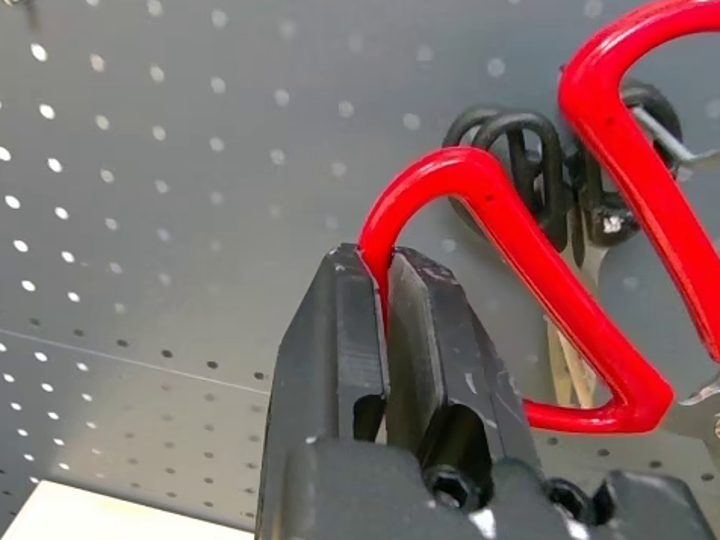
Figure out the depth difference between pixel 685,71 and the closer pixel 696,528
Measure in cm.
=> Roughly 11.6 centimetres.
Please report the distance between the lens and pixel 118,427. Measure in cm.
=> Roughly 33.7 centimetres.
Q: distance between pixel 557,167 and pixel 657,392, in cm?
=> Roughly 7.6 centimetres.
